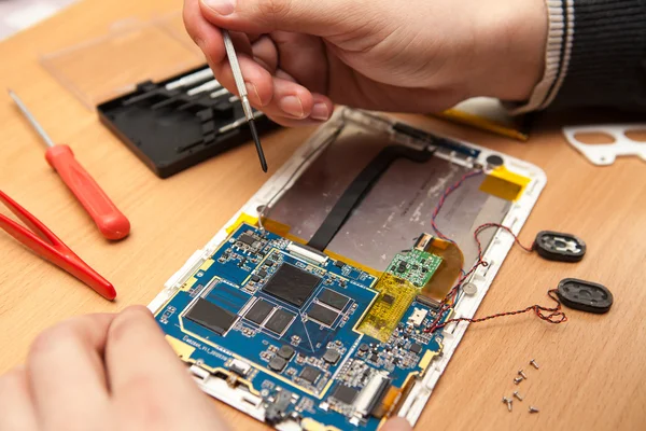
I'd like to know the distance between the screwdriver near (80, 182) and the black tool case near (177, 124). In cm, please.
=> 6.5 cm
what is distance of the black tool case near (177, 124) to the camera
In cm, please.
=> 52.0 cm
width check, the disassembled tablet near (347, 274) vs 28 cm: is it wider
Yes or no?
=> no
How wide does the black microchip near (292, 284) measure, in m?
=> 0.023 m
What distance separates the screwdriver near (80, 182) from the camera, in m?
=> 0.483 m
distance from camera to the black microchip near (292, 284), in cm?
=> 43.1 cm
